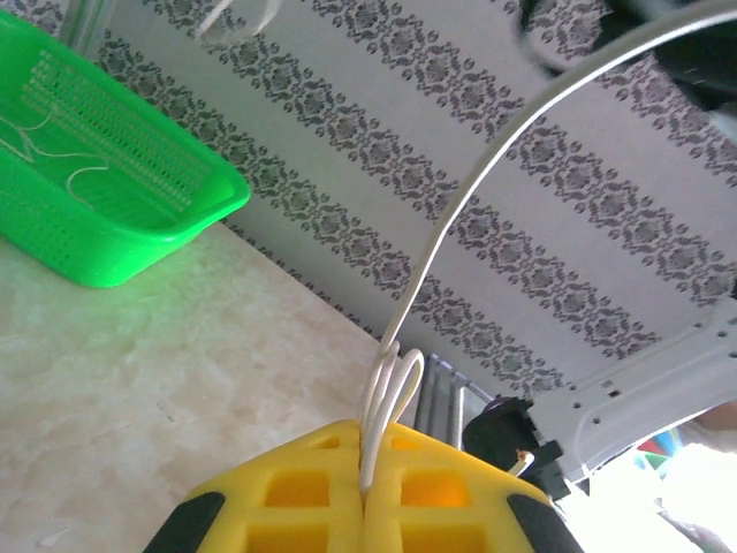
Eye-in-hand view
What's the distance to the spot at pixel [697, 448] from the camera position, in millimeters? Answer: 515 millimeters or so.
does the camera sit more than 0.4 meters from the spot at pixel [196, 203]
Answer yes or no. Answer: yes
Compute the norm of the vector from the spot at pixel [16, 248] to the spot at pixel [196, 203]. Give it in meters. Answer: The distance is about 0.211 meters.
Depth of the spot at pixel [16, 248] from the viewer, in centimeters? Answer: That's 39.8 centimeters.
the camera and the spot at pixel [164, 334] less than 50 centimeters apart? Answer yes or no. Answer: yes
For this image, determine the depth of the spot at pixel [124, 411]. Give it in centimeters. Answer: Approximately 34.1 centimeters.
